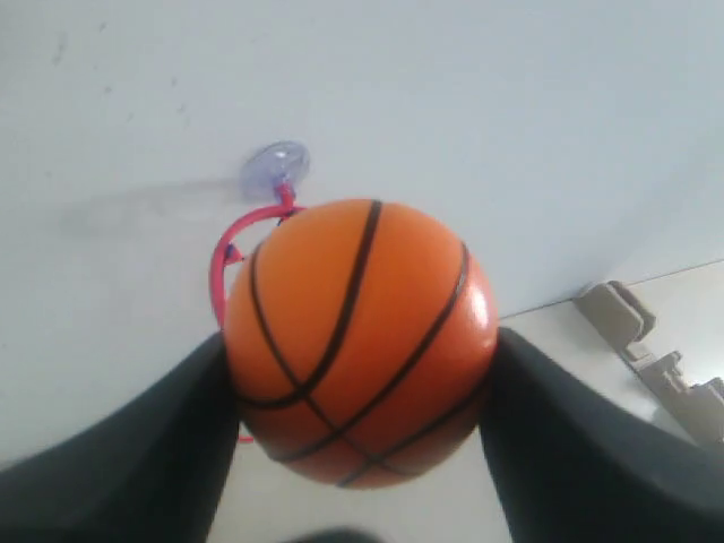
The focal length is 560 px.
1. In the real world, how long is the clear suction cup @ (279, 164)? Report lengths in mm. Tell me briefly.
Approximately 38 mm.
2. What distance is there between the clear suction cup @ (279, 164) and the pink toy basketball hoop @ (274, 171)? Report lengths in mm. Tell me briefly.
Around 4 mm, point to point.
